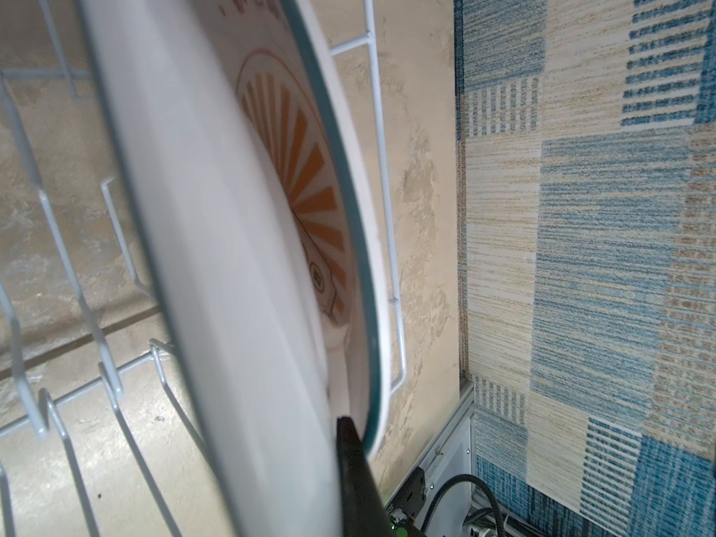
Identify the one closer to the camera: the spot at (x=451, y=386) or the spot at (x=634, y=28).
It's the spot at (x=634, y=28).
Depth estimate for the spot at (x=22, y=251), please.
I'd estimate 5.8 inches.
What is the distance between the camera and the spot at (x=698, y=311)?
The depth is 17.1 inches.
